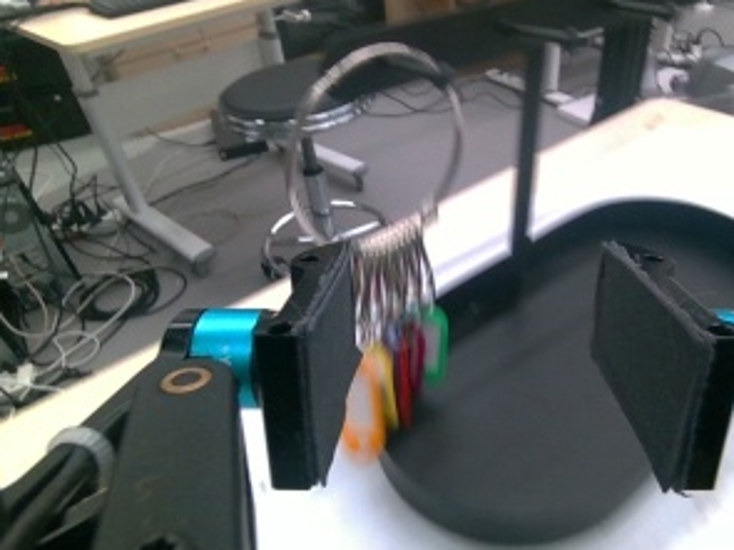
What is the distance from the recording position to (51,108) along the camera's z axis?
2.240 m

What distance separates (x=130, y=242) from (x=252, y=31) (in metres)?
0.728

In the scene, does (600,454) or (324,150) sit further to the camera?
(324,150)

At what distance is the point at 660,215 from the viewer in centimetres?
38.2

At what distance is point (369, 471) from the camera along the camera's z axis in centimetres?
27.8

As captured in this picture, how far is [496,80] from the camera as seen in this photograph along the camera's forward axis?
7.868 ft

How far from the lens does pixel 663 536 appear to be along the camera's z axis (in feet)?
0.751

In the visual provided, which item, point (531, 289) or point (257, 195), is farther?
point (257, 195)

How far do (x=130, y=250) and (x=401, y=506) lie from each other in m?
1.536

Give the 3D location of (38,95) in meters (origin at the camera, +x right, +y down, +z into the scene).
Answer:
(-1.251, -0.688, 2.205)

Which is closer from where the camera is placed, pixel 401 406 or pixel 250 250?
pixel 401 406

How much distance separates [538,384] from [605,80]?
119.2 centimetres

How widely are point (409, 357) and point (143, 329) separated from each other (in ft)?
3.989

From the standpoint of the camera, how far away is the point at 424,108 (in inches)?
89.29

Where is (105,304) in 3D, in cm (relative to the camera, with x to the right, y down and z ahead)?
(-65.4, 7.6, 143.6)

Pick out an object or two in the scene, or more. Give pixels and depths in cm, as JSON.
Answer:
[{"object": "thin black post", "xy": [528, 140], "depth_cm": 28.8}]

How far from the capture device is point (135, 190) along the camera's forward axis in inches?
64.70

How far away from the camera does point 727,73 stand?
1.628m
